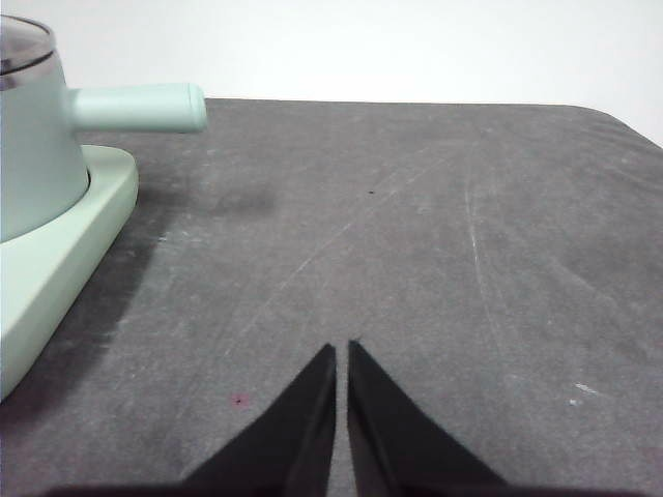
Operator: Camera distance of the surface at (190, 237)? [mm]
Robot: Roughly 373 millimeters.
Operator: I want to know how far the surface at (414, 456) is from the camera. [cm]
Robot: Roughly 7.2 centimeters.
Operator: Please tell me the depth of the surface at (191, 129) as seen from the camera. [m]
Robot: Roughly 0.306 meters.
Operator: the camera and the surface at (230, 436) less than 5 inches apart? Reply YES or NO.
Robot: NO.
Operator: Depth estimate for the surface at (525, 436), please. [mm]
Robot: Roughly 236 millimeters.
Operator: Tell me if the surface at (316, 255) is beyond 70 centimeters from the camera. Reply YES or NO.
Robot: NO.
